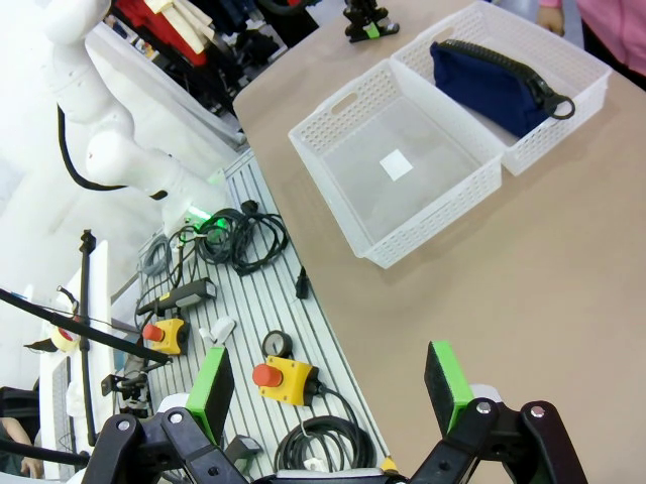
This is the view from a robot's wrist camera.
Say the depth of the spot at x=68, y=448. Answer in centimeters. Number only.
74.7
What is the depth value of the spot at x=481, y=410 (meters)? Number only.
0.092
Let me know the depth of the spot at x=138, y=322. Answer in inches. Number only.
37.9
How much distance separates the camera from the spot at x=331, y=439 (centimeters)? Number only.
54.4
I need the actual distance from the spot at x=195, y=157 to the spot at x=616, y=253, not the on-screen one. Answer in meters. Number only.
2.142
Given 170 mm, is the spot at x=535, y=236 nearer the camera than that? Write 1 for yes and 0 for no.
0
